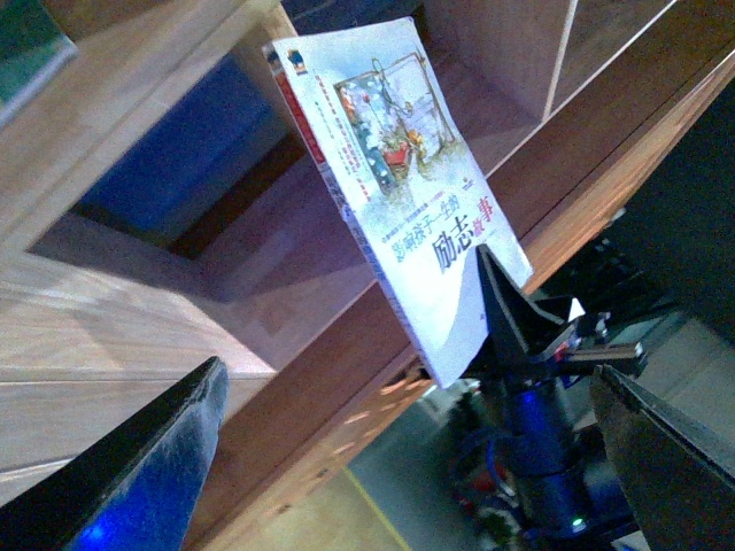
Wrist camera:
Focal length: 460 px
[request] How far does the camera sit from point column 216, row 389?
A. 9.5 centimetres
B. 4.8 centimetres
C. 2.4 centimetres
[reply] A. 9.5 centimetres
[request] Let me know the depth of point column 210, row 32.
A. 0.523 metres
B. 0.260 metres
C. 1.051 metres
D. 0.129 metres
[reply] B. 0.260 metres
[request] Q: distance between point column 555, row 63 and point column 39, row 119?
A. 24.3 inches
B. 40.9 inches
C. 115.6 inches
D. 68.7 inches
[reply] A. 24.3 inches
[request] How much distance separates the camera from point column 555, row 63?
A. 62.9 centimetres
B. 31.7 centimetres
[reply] A. 62.9 centimetres
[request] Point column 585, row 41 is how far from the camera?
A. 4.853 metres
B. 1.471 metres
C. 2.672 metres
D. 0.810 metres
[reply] D. 0.810 metres
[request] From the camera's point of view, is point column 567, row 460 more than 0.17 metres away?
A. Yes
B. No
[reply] A. Yes
